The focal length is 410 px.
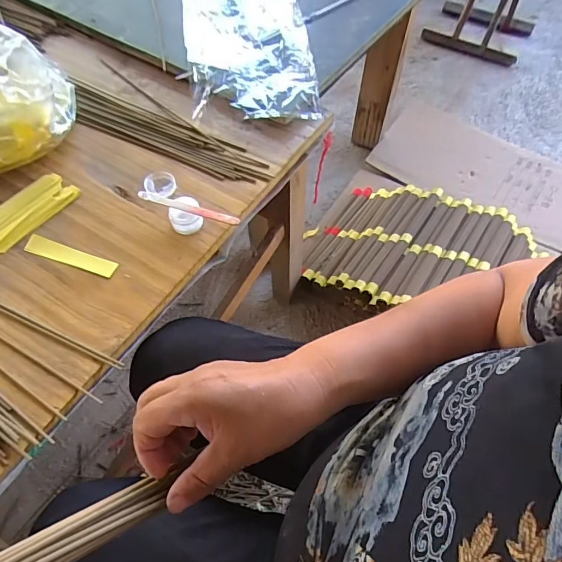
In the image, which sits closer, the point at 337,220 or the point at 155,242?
the point at 155,242

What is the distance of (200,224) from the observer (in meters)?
0.493

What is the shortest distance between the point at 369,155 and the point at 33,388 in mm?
1002

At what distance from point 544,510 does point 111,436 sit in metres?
0.800

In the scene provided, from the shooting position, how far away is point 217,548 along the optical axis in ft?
1.119

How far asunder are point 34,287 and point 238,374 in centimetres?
33.3

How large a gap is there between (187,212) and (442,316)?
31.1 centimetres

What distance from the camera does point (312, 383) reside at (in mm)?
237

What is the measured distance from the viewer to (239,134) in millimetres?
600

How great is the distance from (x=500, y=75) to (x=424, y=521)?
60.34 inches

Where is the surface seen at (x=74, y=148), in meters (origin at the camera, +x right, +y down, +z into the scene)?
(-0.271, -0.164, 0.584)

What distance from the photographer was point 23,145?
53.3cm

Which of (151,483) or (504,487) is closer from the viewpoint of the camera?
(504,487)

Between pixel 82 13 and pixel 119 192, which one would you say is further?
pixel 82 13

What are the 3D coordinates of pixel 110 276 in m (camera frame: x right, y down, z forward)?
(-0.189, 0.001, 0.467)

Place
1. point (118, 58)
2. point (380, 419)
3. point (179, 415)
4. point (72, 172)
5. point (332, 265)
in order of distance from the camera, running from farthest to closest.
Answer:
point (332, 265) > point (118, 58) > point (72, 172) > point (380, 419) > point (179, 415)

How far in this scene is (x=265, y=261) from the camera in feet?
2.395

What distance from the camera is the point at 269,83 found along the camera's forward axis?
2.029 ft

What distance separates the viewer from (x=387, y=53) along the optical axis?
105.0cm

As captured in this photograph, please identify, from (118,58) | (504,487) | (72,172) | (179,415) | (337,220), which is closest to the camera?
(504,487)

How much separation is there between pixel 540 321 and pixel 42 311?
1.481 feet

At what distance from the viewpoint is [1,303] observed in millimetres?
443

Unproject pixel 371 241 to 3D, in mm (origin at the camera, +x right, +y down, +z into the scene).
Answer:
(190, -72, 904)
